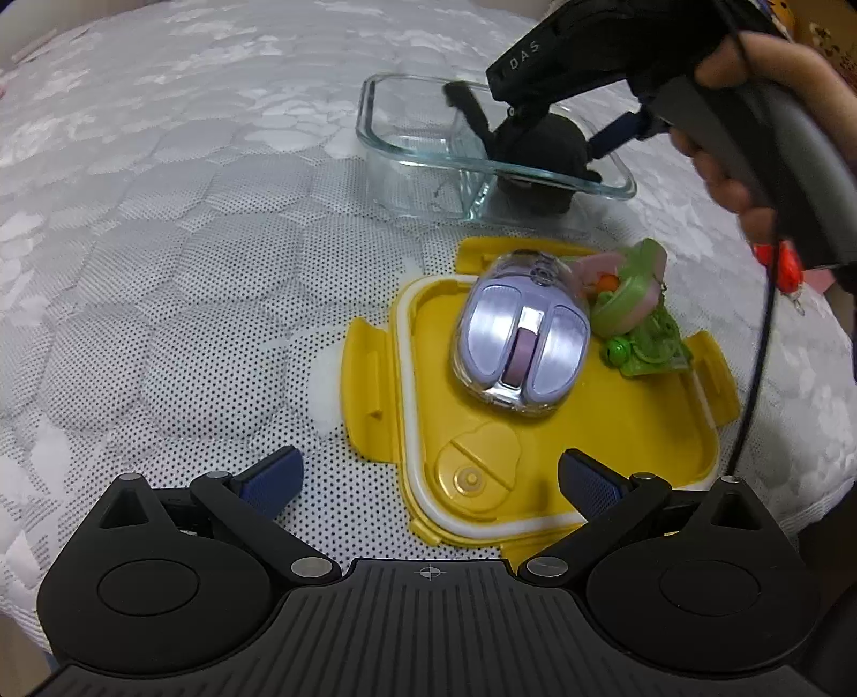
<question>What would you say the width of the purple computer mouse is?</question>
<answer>Maybe 2.3 in.</answer>
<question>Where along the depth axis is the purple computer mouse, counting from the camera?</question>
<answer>The camera is 6.6 in from the purple computer mouse.</answer>
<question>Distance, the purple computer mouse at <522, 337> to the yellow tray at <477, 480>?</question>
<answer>Roughly 2.5 in.</answer>
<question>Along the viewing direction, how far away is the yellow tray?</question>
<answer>Maybe 6.4 in.</answer>
